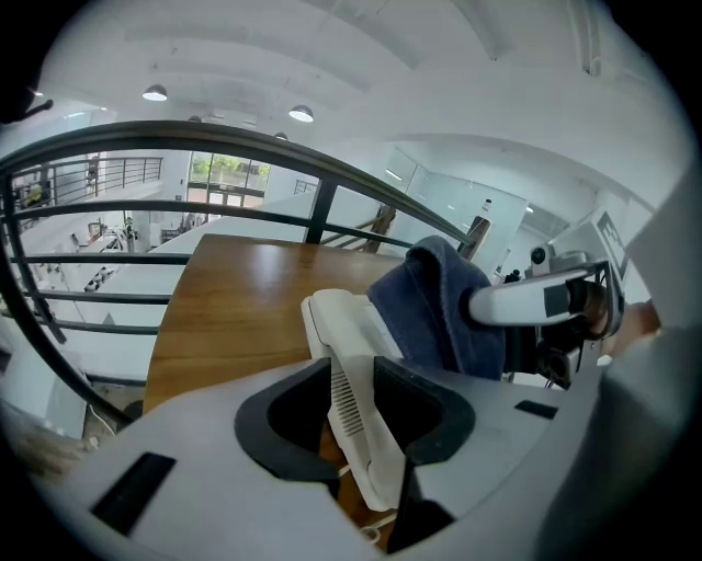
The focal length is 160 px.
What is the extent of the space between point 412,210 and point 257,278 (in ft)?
2.52

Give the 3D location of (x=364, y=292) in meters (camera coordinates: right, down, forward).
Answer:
(0.027, 0.030, 0.414)

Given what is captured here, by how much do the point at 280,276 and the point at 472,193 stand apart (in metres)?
5.43

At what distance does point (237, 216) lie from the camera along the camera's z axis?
17.97 inches

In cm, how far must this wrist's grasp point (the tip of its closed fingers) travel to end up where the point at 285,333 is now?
15.6

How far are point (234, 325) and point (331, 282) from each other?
235 millimetres

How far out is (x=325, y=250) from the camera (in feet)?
1.82

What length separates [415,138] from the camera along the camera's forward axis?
2.94 meters

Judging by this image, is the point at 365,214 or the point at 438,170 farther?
the point at 438,170

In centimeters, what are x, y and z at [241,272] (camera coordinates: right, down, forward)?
(-22.5, -1.6, 29.6)

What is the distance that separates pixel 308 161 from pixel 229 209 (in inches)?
11.62

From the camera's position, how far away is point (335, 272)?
443 mm

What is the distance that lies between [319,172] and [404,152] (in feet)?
16.90

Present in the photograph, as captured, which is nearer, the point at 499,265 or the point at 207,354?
the point at 207,354

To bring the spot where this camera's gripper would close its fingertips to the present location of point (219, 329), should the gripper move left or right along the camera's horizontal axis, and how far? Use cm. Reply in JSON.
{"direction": "left", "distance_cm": 18.7}

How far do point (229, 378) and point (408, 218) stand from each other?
492.9 centimetres

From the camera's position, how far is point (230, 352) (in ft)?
0.54

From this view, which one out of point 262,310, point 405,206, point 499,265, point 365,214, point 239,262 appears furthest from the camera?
point 499,265

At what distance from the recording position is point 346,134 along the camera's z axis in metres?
3.81

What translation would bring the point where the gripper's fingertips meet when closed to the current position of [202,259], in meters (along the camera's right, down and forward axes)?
(-0.329, -0.099, 0.168)

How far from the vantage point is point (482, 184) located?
351.4 cm

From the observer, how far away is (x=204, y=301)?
0.664 ft

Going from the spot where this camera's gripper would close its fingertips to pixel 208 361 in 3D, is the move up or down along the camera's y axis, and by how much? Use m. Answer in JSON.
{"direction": "down", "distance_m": 0.040}

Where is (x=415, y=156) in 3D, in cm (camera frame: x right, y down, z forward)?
(179.4, -364.9, 402.0)

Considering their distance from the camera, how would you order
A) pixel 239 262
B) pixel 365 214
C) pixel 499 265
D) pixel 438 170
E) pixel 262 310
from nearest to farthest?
pixel 262 310 → pixel 239 262 → pixel 365 214 → pixel 499 265 → pixel 438 170

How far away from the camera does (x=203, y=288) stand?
0.22 meters

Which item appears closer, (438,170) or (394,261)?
(394,261)
